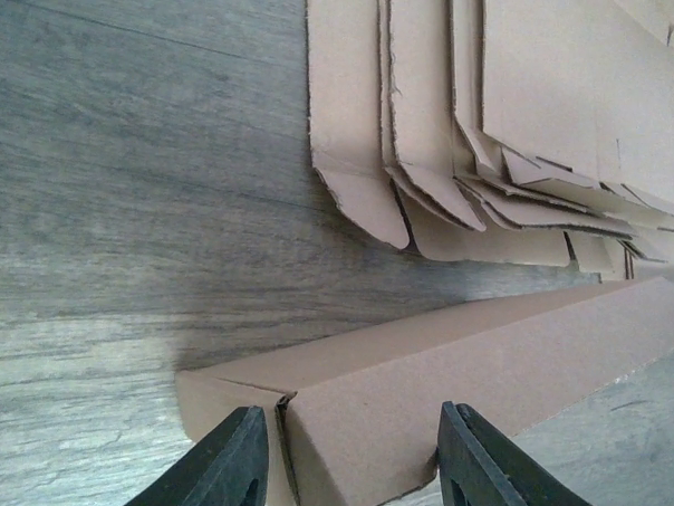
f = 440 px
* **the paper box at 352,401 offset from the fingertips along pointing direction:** 1.6 centimeters
